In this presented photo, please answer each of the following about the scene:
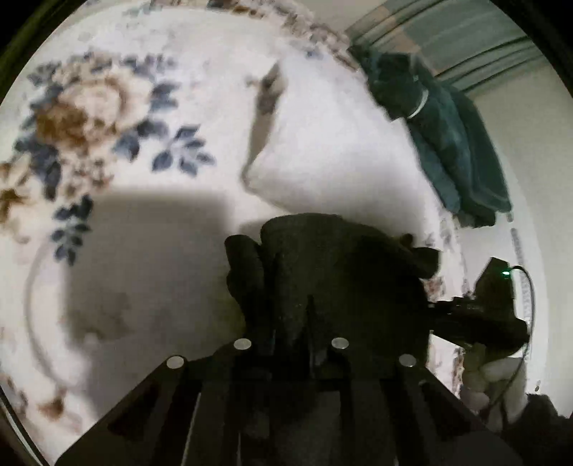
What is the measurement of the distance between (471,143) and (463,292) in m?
0.526

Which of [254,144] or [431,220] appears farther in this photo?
[431,220]

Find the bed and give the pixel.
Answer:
(143, 251)

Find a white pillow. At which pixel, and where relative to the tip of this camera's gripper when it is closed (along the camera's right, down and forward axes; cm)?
(322, 151), offset (2.5, -10.9, 4.1)

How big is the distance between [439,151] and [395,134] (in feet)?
1.237

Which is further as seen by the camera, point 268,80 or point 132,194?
point 268,80

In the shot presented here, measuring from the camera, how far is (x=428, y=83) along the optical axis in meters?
0.422

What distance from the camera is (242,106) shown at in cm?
18.5

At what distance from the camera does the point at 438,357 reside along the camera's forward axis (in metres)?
0.331

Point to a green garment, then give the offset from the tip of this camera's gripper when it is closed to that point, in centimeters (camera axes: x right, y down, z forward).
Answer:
(451, 143), offset (46.6, -31.8, 34.7)

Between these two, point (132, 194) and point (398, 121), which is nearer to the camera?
point (132, 194)

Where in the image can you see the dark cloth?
(340, 287)

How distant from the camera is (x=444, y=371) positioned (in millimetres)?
350

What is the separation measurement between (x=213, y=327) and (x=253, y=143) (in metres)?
0.152

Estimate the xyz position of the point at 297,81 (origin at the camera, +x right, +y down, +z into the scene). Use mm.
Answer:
(4, -143, 161)

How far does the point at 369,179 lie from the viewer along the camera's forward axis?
20.6 centimetres

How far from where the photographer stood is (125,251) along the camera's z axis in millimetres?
95

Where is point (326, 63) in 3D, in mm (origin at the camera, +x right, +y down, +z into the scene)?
(70, -379, 357)

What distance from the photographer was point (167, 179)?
12.2 centimetres

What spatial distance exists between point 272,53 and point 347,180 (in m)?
0.259

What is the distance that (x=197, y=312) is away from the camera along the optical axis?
0.115 meters
